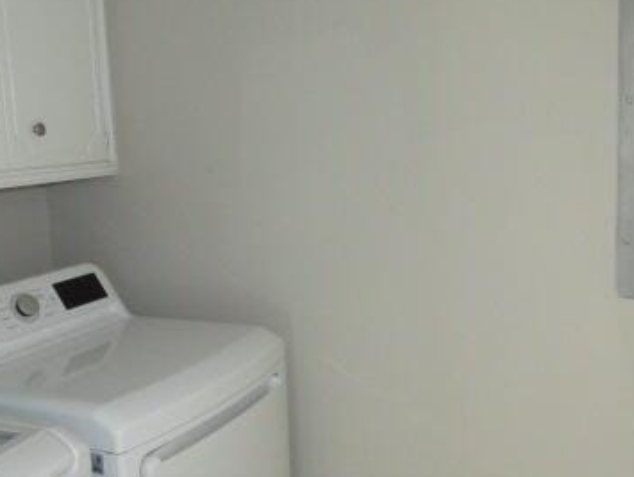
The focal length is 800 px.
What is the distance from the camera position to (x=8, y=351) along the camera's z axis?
6.33ft

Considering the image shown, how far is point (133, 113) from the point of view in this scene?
7.75ft

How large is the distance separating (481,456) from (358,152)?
32.9 inches

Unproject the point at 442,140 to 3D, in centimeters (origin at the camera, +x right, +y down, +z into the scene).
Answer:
(30, -24, 197)

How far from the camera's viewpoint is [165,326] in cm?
216

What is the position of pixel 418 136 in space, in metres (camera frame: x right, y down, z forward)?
(0.25, -0.25, 1.99)

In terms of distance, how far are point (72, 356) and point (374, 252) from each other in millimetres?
798

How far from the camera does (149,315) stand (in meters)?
2.46

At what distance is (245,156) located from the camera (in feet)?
7.27

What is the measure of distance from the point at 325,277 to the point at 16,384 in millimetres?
829

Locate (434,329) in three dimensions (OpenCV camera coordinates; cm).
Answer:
(30, 23, 204)

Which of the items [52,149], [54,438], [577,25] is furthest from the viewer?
[52,149]

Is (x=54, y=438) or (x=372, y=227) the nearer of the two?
(x=54, y=438)

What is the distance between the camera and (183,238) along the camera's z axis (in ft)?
7.70

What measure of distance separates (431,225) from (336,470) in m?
0.75

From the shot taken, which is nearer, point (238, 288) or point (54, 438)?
point (54, 438)

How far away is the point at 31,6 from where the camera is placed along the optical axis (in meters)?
2.02

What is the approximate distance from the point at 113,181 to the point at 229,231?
0.44 meters

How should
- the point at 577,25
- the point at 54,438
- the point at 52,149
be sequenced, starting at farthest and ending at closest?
the point at 52,149, the point at 577,25, the point at 54,438

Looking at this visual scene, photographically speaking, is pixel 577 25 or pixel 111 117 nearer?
pixel 577 25

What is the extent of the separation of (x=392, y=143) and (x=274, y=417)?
2.45 ft

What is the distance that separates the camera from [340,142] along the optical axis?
6.85ft

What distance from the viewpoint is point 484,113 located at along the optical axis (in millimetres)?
1912
